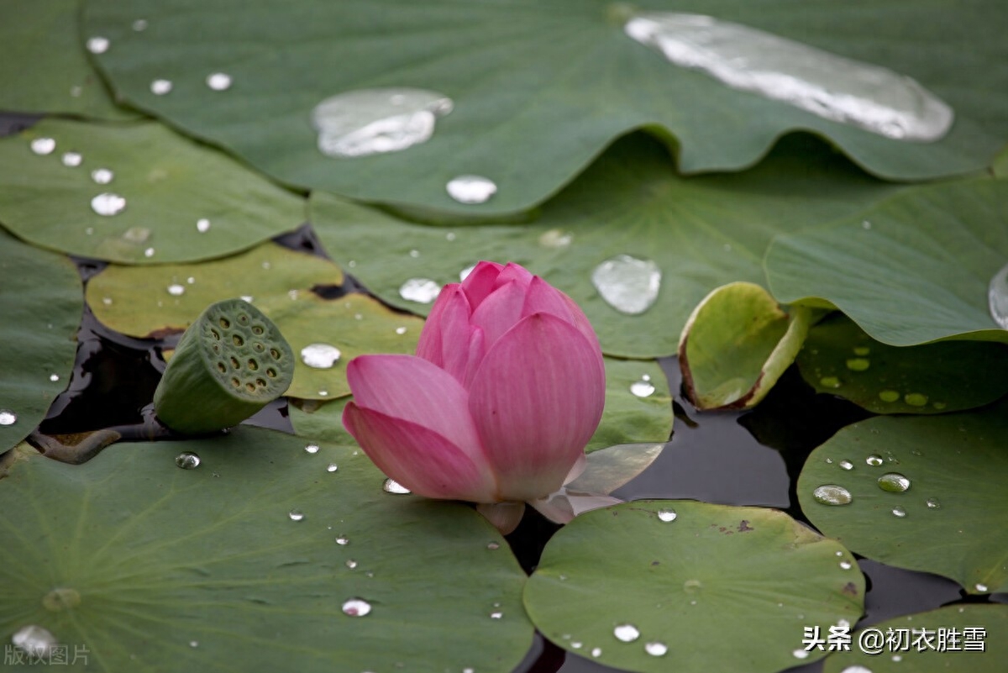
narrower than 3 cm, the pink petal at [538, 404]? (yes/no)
no

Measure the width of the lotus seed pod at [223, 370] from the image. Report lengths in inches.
2.6 in

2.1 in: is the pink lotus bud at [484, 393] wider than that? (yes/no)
yes

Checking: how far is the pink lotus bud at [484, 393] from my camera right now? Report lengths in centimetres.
56.9 cm

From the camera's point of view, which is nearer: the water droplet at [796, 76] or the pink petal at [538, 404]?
the pink petal

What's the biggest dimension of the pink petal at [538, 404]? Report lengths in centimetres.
7.8 cm

